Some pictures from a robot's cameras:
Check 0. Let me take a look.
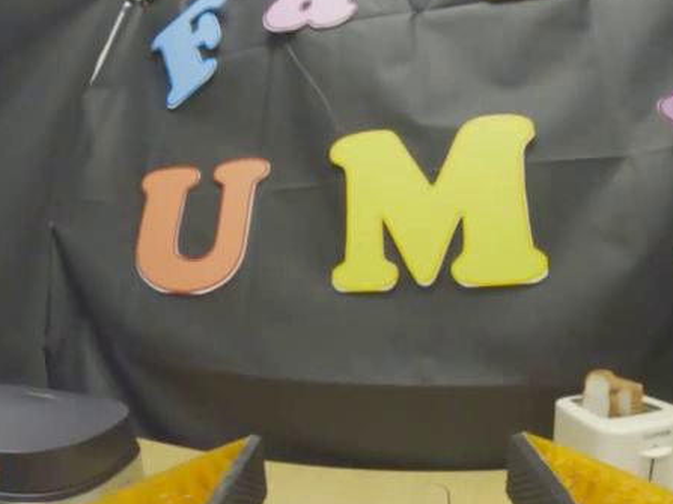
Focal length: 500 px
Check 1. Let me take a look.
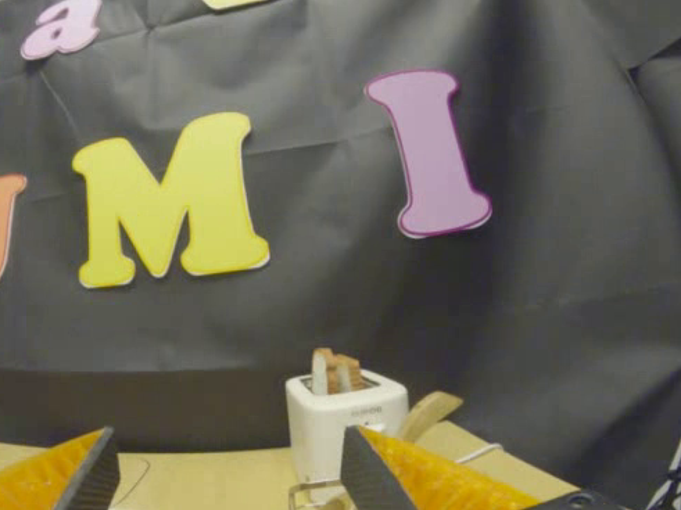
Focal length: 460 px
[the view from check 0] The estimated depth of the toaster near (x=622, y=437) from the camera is 44.1 cm.
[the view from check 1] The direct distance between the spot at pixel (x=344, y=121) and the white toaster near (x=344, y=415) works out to 55.1 cm.
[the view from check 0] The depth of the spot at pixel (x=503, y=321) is 73.3 cm.
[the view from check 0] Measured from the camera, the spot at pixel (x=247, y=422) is 88.8 cm away.
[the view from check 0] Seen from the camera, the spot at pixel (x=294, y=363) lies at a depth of 85.8 cm.
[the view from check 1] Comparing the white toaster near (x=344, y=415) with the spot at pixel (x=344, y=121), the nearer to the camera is the white toaster near (x=344, y=415).
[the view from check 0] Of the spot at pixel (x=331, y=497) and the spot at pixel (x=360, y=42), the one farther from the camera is the spot at pixel (x=360, y=42).
